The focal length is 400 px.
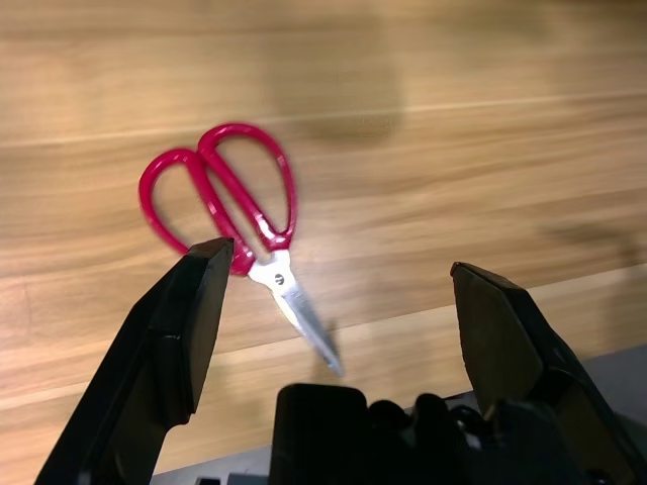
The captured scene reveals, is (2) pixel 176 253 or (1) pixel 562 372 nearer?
(1) pixel 562 372

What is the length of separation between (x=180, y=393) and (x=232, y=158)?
0.604 ft

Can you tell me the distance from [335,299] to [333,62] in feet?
0.530

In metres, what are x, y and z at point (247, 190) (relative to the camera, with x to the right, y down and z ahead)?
(-0.042, -0.035, 0.239)

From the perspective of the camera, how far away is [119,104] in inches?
9.60

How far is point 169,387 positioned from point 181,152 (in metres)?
0.183

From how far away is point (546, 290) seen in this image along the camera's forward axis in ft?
0.807

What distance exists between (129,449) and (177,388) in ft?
0.054

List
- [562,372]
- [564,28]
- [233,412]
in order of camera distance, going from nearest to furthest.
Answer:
[562,372], [233,412], [564,28]

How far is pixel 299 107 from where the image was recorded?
0.843 ft

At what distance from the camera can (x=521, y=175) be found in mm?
263

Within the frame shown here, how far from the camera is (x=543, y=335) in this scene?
81 mm

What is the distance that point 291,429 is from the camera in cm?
6.0

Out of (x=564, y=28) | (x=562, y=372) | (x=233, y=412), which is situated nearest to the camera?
(x=562, y=372)

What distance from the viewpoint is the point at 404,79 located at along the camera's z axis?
0.271m

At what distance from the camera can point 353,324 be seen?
0.227 meters

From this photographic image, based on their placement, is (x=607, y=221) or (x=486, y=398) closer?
(x=486, y=398)

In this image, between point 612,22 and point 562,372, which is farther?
point 612,22

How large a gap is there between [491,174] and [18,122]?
0.970 feet

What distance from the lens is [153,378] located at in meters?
0.075

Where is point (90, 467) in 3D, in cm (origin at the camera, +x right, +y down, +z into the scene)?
(-3.1, 3.0, 5.5)

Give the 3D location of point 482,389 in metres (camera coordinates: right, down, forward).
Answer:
(0.041, 0.035, 0.098)

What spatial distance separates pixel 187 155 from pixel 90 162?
5.8 centimetres
